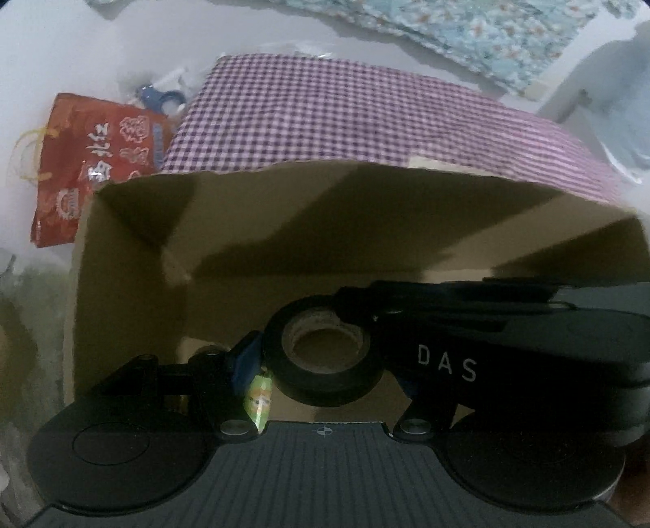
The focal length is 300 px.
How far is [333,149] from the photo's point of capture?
225 millimetres

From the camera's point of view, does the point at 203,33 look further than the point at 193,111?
Yes

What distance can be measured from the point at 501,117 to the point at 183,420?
36.8cm

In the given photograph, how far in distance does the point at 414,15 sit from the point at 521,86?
35.7 cm

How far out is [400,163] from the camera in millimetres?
231

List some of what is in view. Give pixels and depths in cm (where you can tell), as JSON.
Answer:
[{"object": "red printed bag", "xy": [94, 162], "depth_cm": 39.2}, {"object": "floral cloth", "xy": [487, 24]}, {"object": "black tape roll", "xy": [325, 387], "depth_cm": 12.9}, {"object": "open cardboard box", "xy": [134, 264], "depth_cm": 11.6}, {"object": "purple checked cloth", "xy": [325, 121], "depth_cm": 23.4}]

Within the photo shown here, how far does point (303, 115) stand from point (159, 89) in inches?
24.52

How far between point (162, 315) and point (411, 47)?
775mm

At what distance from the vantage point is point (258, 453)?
0.05m

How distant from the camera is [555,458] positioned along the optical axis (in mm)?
40

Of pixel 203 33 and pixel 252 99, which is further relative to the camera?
pixel 203 33

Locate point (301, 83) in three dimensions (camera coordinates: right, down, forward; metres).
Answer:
(-0.023, -0.172, 0.247)

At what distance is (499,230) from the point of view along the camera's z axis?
14.7 cm

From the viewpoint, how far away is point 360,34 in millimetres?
570

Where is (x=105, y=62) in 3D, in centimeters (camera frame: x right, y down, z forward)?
(-56.9, -52.8, 48.8)

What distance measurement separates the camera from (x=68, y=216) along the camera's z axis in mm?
359

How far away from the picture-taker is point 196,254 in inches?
5.97

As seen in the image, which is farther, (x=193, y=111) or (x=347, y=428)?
(x=193, y=111)
